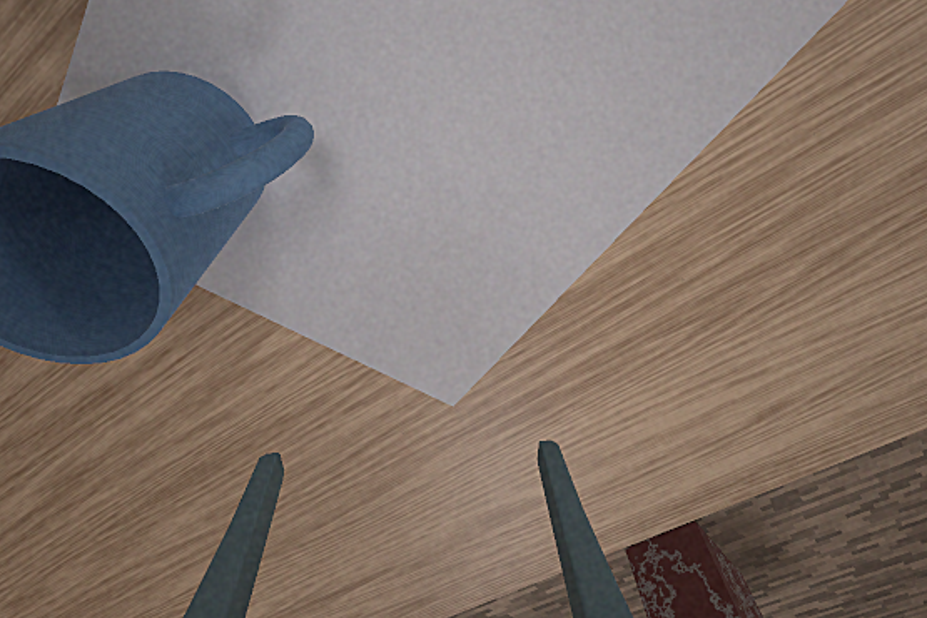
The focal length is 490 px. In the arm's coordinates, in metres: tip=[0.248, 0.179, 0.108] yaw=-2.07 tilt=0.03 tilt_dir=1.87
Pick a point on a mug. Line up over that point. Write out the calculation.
Mug: at (64, 241)
Where the gripper would land: (422, 224)
Offset right in the picture ≈ -0.129 m
Offset up in the picture ≈ 0.021 m, after correcting for the viewing angle (in raw pixels, the point is below the landing spot)
Picture right, in the arm's axes = (cos(yaw), sin(yaw)) = (cos(-2.07), sin(-2.07)) = (-0.479, -0.878)
Picture up, in the arm's axes = (-sin(yaw), cos(yaw)) = (0.878, -0.479)
Move = offset right * picture right + offset up * picture up = -0.129 * (-0.479, -0.878) + 0.021 * (0.878, -0.479) = (0.080, 0.103) m
Goal = tip + move = (0.248, 0.179) + (0.080, 0.103) = (0.328, 0.282) m
Distance to move = sqrt(0.080^2 + 0.103^2) = 0.130 m
Already lined up (within 0.02 m)? 0.130 >= 0.02, so no
